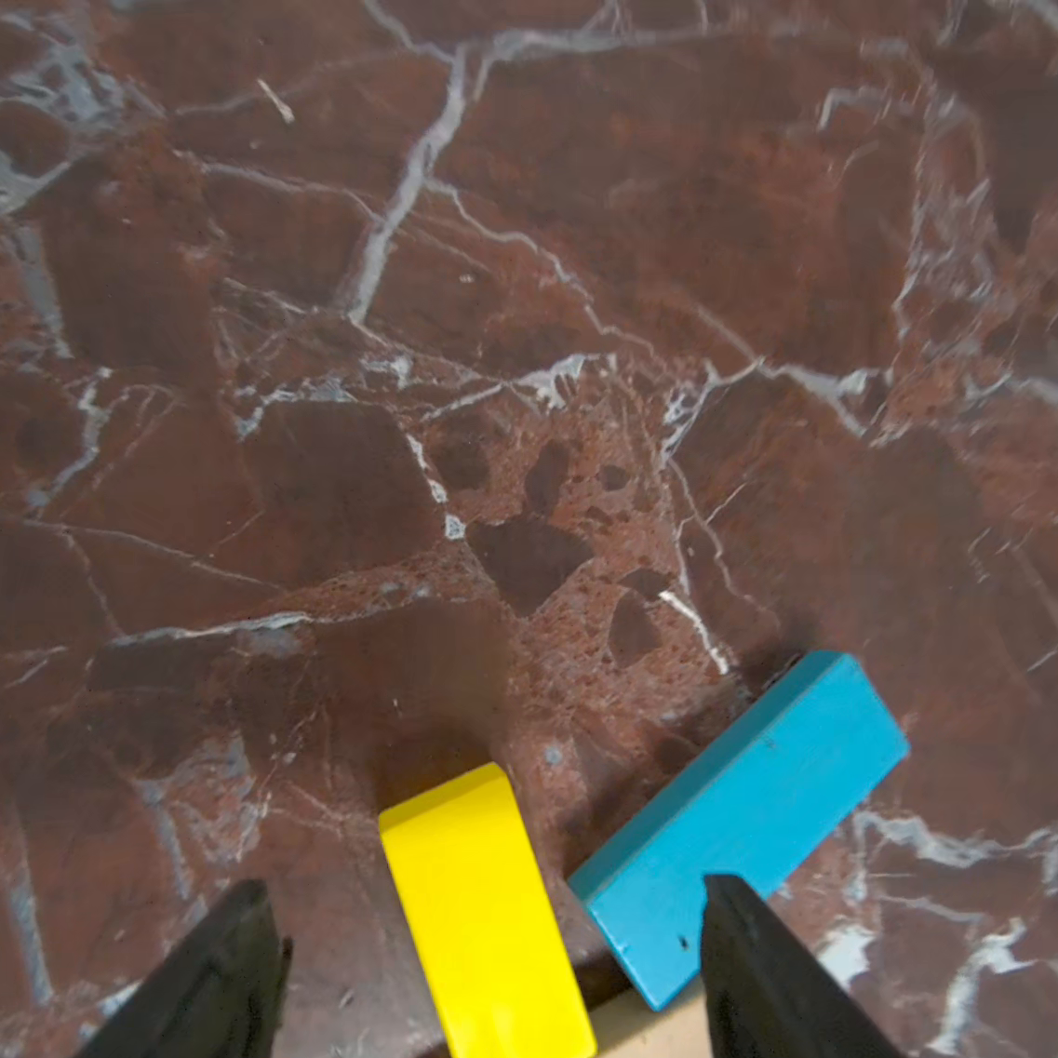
How long is it, the pale blue block @ (785,773)? [centimetres] Answer in a sentence.
The maximum extent of the pale blue block @ (785,773) is roughly 8.9 centimeters.
